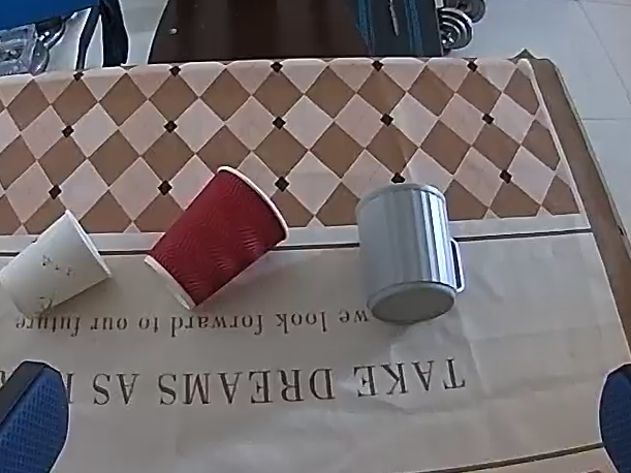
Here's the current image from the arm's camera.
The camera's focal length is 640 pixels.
> With only rightward moves allowed in the camera's view, which of the red cup @ (232,222) or the grey cup @ (410,255) should be moved to close the gap between them?
the red cup
> If the photo were rotated 180 degrees, which side of the red cup @ (232,222) would the grey cup @ (410,255) be on, left or right?
left
